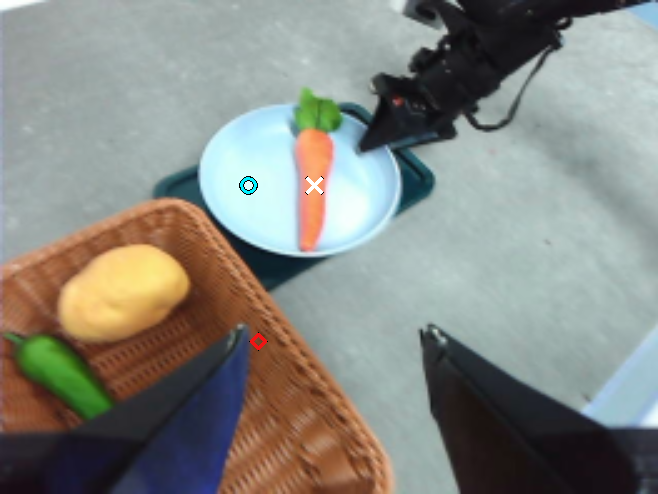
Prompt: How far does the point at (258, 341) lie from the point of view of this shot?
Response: about 362 millimeters

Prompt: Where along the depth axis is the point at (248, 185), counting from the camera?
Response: about 495 millimeters

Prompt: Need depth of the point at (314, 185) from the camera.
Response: about 482 millimeters

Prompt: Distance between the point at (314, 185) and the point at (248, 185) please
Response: about 72 millimeters

